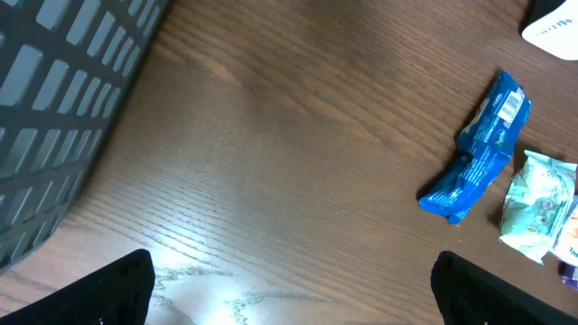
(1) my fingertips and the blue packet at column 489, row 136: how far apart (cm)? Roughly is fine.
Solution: About 30 cm from the blue packet at column 489, row 136.
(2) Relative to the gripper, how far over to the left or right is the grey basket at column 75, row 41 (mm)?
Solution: That's 121 mm to the left.
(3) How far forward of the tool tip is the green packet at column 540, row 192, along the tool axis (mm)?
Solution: About 206 mm.
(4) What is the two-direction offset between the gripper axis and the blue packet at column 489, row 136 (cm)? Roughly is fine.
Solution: The in-plane displacement from the gripper axis to the blue packet at column 489, row 136 amounts to 20 cm to the right and 4 cm down.
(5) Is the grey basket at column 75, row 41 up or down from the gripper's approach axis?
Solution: In the end effector's frame, the vertical direction toward the grey basket at column 75, row 41 is up.
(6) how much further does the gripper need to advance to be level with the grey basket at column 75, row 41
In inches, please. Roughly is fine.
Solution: The grey basket at column 75, row 41 is 4 in ahead.
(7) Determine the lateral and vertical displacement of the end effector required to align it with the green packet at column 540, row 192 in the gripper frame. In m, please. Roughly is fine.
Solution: To center the green packet at column 540, row 192 on the tool axis, the gripper moves 0.28 m to the right and 0.10 m down.
